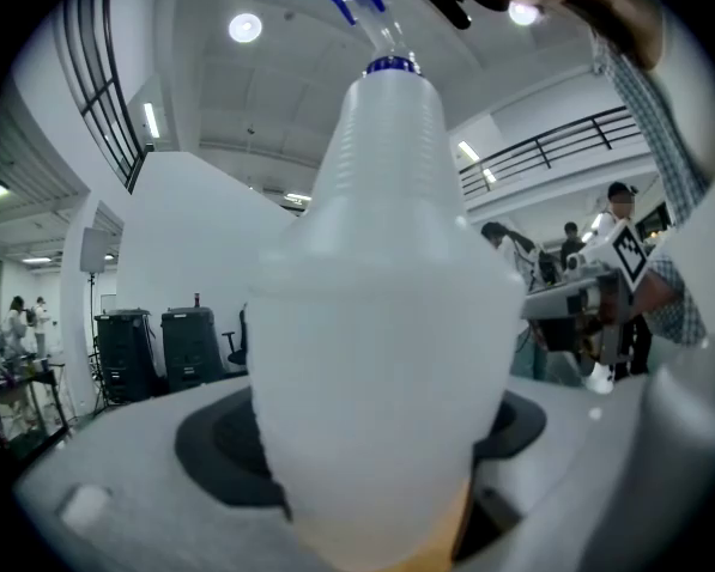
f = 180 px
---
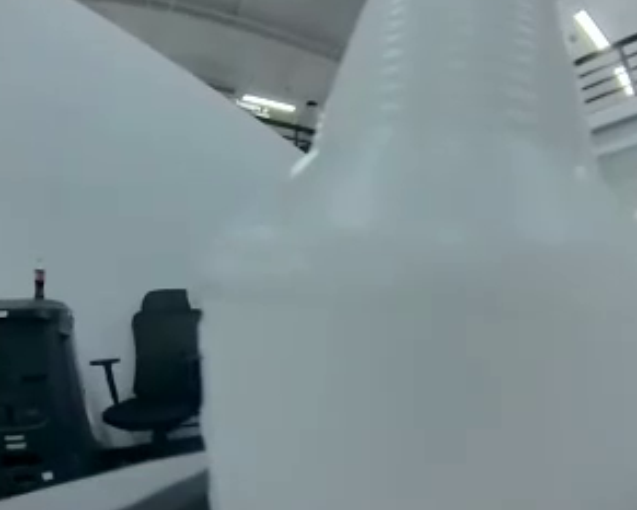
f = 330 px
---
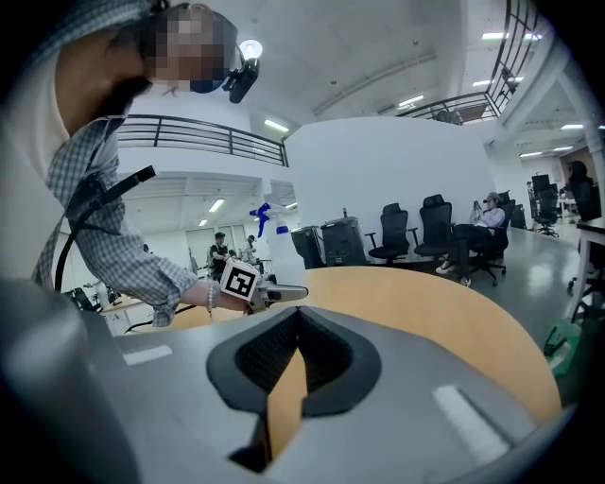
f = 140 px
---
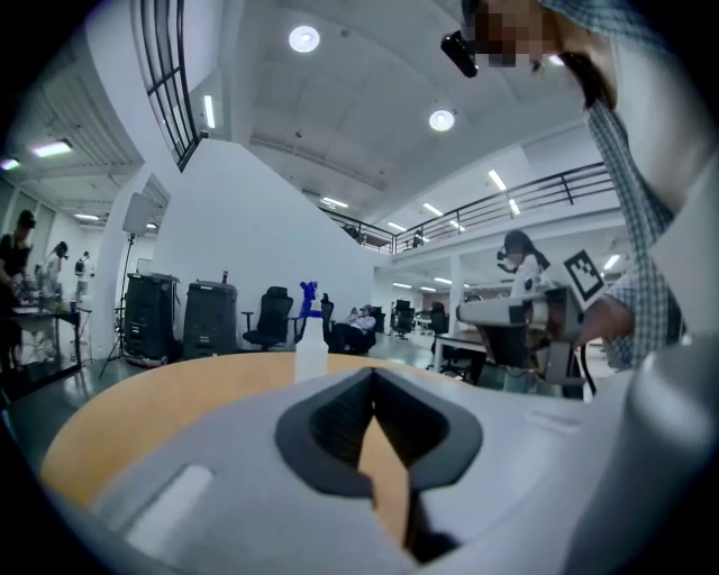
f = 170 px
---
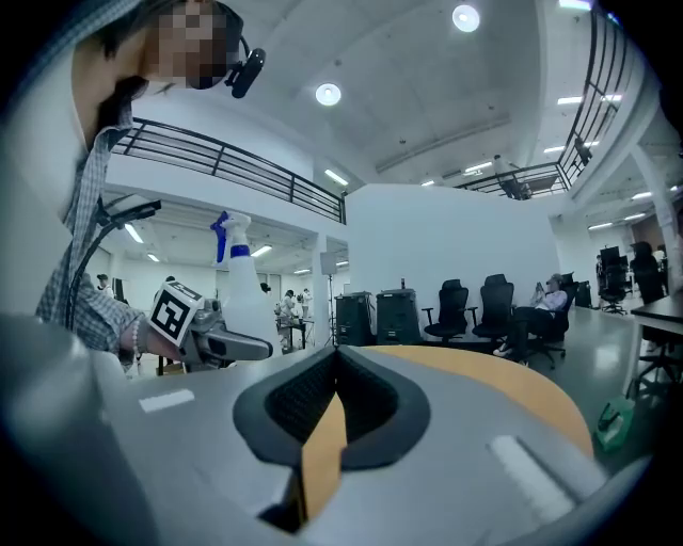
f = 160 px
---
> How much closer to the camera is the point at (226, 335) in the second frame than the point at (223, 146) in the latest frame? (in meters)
1.673 m
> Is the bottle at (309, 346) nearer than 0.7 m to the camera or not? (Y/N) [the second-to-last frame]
Y
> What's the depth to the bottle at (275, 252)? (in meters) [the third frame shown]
0.346 m
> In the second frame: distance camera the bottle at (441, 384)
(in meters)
0.065 m
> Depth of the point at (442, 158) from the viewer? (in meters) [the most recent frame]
4.266 m
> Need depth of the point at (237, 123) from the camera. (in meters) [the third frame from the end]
2.590 m
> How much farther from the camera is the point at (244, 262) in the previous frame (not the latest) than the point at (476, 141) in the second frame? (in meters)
2.040 m
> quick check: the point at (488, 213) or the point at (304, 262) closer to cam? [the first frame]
The point at (304, 262)
